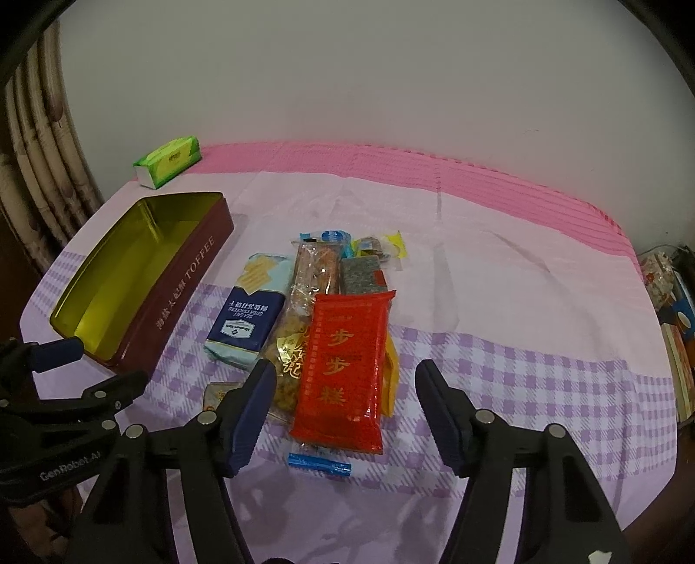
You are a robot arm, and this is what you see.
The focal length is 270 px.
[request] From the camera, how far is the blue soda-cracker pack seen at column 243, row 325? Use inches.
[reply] The depth is 8.3 inches.
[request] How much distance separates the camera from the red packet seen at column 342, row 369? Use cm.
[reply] Close to 16.5 centimetres.
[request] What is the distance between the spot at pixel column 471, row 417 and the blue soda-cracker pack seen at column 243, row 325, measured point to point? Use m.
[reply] Estimated: 0.188 metres.
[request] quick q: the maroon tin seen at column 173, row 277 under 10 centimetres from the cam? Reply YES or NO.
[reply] NO
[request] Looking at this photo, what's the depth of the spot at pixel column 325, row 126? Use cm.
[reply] 39.4 centimetres, roughly.
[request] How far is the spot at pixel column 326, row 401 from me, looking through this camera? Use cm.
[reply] 15.6 centimetres or so.
